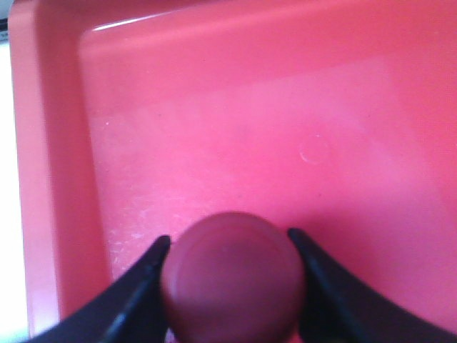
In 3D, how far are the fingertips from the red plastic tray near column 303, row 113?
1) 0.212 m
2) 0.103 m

2

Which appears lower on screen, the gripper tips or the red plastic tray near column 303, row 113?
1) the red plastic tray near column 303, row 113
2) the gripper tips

2

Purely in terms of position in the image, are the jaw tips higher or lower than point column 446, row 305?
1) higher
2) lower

1

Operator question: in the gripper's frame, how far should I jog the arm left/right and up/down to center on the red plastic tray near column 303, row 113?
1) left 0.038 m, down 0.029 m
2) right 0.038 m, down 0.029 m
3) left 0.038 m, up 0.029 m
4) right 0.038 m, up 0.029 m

4

